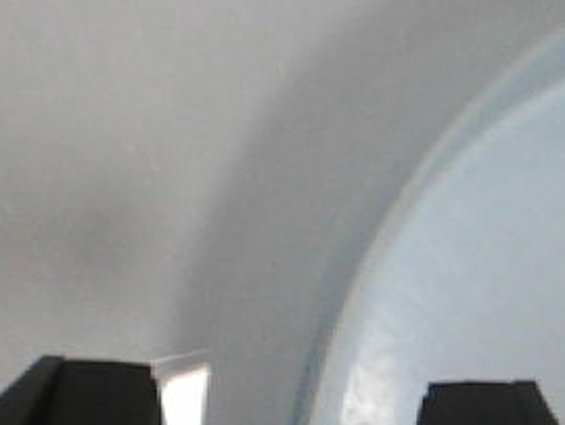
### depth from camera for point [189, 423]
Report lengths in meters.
0.166 meters

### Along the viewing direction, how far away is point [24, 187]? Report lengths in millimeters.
152 millimeters

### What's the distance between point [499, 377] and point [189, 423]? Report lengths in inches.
2.3 inches

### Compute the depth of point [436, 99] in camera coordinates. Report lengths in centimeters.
17.8 centimeters

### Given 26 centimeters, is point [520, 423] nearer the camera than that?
yes

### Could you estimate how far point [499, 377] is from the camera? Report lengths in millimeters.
188 millimeters

